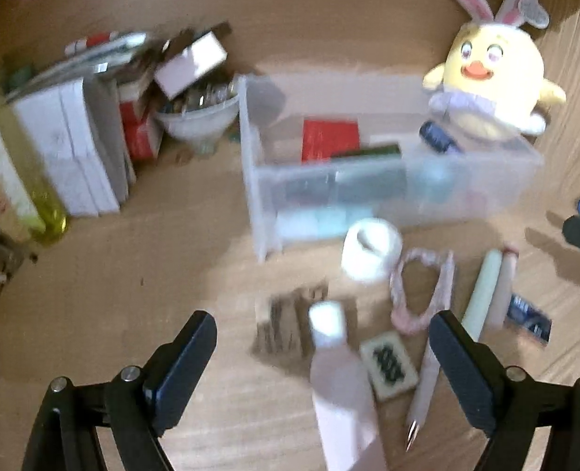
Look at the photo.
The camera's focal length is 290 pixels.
Query: The pen @ (424, 394) is it farther from camera than the green tube @ (483, 294)?
[1] Yes
[2] No
Result: 2
Query: Measure how far the pen @ (424, 394) and the spot at (472, 114) are from each other.
[1] 946 mm
[2] 533 mm
[3] 300 mm
Result: 3
Query: Find the depth of the mahjong tile @ (389, 366).
[1] 40 mm
[2] 138 mm
[3] 74 mm
Result: 2
Query: For this image, determine the depth of the pink tube @ (347, 406).
[1] 128 mm
[2] 208 mm
[3] 547 mm
[4] 337 mm
Result: 1
Query: What's the depth of the spot at (271, 188) in this frame?
[1] 342 mm
[2] 156 mm
Result: 2
Query: Find the distance between the spot at (120, 420) and the camera.
[1] 30 mm
[2] 50 mm
[3] 18 mm
[4] 82 mm
Result: 2
Query: Any idea how far the pink tube @ (347, 406) is from the green tube @ (483, 294)?
[1] 217 mm
[2] 121 mm
[3] 390 mm
Result: 2
Query: In three-dimensional space, how far apart are the white tape roll @ (370, 249) and the mahjong tile @ (389, 366)?
[1] 40 mm
[2] 122 mm
[3] 84 mm
[4] 58 mm
Result: 3
